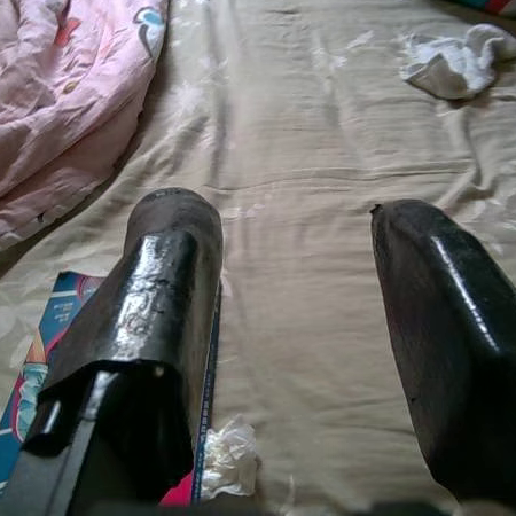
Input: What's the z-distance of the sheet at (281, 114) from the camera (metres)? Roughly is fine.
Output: approximately 0.61 m
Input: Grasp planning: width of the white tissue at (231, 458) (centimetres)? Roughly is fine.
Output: approximately 4 cm
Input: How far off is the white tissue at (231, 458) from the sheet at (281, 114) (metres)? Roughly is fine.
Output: approximately 0.43 m
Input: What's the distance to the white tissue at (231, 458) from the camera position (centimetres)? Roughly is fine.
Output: approximately 32 cm
